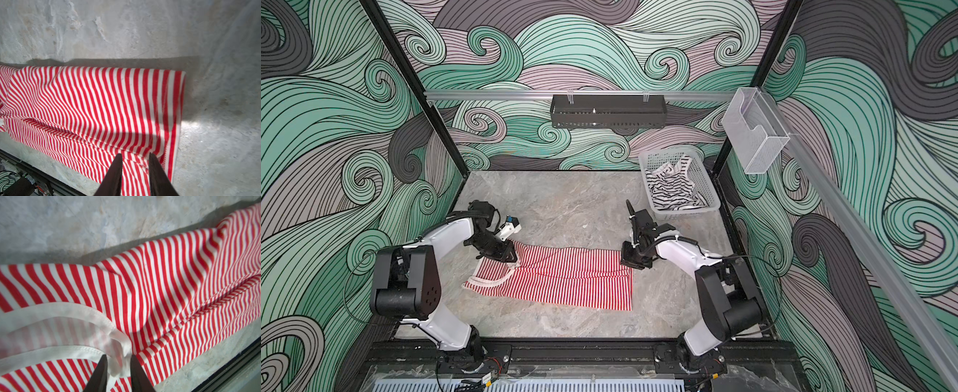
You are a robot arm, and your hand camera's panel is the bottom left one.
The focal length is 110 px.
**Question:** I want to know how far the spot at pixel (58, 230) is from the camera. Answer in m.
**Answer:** The spot at pixel (58, 230) sits about 0.089 m away.

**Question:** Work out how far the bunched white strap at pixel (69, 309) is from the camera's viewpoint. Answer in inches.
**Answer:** Approximately 3.6 in.

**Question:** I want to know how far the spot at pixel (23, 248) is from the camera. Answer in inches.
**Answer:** 3.2 in from the camera.

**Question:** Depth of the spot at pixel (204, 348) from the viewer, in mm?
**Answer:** Looks like 199 mm.

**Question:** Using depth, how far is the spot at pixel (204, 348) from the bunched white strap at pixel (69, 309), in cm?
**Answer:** About 22.1 cm, straight-line.

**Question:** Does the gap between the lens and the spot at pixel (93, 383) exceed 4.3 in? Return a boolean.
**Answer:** False

